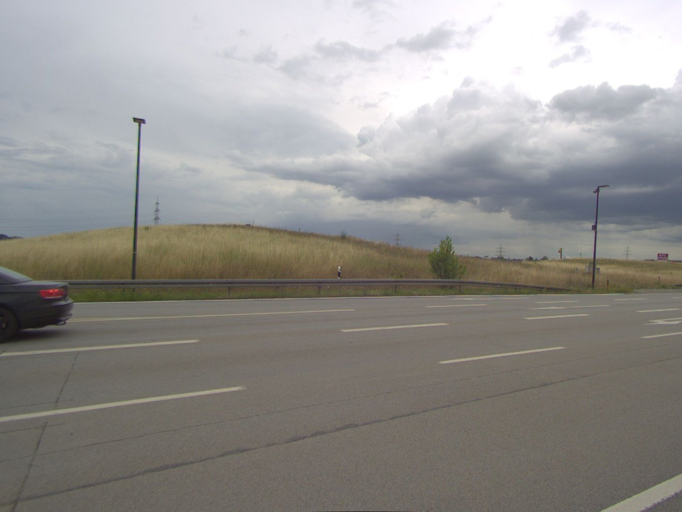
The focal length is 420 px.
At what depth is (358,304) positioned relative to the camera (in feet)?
47.3

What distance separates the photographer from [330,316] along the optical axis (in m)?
11.1

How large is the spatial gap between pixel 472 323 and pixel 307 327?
412cm

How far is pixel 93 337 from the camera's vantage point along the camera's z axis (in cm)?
784

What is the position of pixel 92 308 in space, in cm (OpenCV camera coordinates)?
(-693, 141, 1218)

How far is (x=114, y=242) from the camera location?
1057 inches

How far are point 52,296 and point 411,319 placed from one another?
7513 millimetres

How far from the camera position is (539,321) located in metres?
10.5

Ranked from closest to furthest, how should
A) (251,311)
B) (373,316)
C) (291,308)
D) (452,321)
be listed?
(452,321) < (373,316) < (251,311) < (291,308)

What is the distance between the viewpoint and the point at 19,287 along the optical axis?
761 centimetres

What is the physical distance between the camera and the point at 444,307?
44.4 feet

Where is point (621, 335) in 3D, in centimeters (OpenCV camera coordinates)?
(611, 165, 879)

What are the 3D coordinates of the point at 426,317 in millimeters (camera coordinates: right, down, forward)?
(2255, 1565, 10957)

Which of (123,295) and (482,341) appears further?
(123,295)

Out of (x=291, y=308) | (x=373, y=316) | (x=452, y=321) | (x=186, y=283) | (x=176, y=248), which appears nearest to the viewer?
(x=452, y=321)

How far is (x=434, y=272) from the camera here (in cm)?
2553

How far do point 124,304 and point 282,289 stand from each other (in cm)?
640

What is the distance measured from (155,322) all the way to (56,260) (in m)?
15.7

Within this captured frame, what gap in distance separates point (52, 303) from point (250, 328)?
11.6ft

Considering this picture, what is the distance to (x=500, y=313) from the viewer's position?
39.7 ft

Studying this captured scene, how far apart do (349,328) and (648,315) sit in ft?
31.6

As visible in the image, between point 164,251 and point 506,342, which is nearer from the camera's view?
point 506,342
